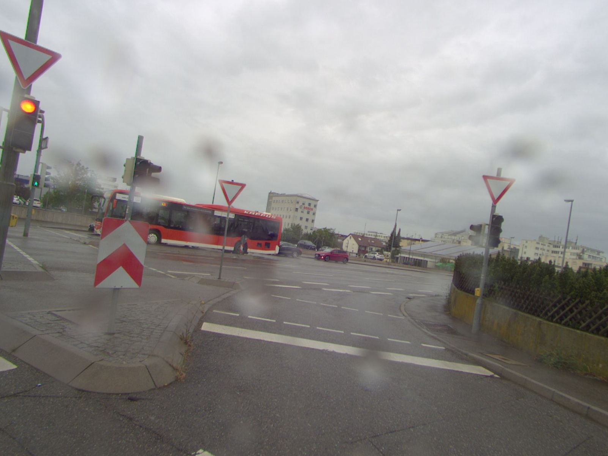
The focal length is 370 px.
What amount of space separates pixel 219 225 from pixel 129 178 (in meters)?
19.8

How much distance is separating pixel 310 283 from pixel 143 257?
1228 cm

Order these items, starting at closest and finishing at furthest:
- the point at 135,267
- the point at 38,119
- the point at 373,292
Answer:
the point at 135,267, the point at 38,119, the point at 373,292

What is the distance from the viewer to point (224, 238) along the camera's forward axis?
26069 millimetres

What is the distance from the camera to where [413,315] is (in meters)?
11.8

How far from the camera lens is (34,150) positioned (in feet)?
21.7

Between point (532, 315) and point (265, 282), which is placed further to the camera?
point (265, 282)

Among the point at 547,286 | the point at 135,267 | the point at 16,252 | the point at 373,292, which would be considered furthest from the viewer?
the point at 373,292

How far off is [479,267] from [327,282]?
855cm

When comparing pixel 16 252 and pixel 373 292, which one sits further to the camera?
pixel 373 292

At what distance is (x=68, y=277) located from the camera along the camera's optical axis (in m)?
8.80

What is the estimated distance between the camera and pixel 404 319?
10.8m

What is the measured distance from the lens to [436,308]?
1441 centimetres

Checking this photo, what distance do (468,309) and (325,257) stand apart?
29344 mm

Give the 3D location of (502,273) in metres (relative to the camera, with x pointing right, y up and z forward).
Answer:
(5.47, -1.19, 10.00)

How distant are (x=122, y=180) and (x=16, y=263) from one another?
10.8 feet

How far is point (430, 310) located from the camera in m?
13.4

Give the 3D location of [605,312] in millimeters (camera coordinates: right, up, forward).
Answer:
(5471, -1486, 6499)

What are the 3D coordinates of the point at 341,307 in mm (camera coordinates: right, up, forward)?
(1088, -2257, 10890)

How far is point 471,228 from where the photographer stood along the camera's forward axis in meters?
9.78

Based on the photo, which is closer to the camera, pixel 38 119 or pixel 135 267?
pixel 135 267

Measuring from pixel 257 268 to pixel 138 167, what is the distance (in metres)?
11.7

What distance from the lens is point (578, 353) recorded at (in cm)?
670
